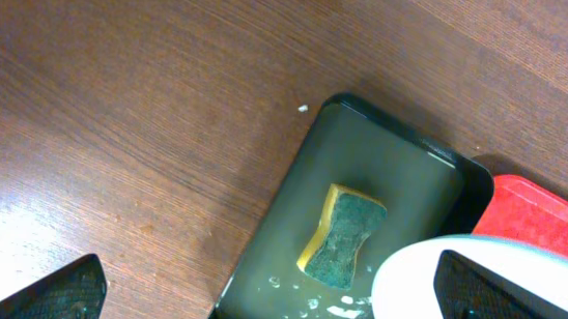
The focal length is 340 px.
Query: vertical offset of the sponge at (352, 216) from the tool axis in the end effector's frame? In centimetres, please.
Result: Move the gripper 12.7 centimetres down.
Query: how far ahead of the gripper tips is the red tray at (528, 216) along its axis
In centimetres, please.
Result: That'd be 22.7 centimetres.
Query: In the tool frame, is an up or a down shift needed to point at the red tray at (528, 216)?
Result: Move down.
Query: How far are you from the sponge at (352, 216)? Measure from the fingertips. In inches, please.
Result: Something like 9.6 inches.
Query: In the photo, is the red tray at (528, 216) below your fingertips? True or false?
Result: False.
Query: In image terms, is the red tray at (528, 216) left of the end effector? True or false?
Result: false
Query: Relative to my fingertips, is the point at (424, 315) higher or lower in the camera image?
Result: The point at (424, 315) is lower in the camera image.
